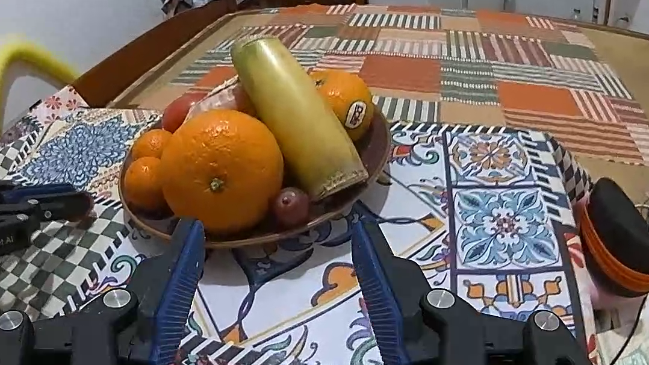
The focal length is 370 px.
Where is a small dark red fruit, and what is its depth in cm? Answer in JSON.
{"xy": [291, 206], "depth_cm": 18.0}
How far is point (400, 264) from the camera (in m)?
0.091
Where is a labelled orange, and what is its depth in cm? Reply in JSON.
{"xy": [220, 174], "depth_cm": 17.6}
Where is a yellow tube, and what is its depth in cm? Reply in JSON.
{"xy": [16, 49], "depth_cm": 112.0}
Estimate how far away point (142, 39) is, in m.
0.979
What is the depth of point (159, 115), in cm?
38.2
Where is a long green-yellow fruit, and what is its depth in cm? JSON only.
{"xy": [314, 141], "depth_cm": 19.2}
